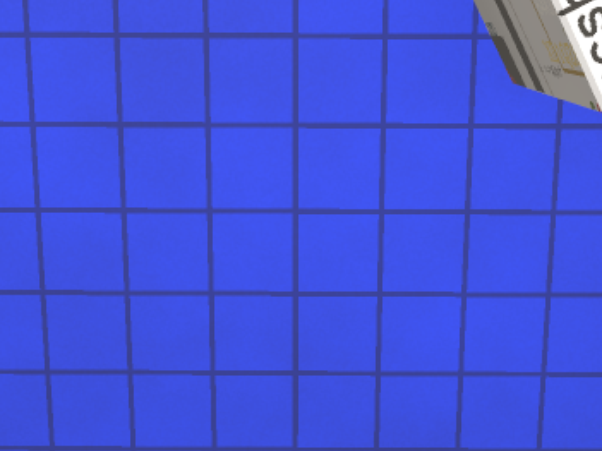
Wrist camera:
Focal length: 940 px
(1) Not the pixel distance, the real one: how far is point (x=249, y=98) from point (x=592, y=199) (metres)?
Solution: 0.079 metres
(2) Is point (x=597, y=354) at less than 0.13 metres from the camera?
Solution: no
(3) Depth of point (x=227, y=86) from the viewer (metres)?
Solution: 0.203 metres
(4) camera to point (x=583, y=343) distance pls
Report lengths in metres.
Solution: 0.215 metres
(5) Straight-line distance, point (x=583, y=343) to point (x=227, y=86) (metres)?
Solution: 0.100 metres
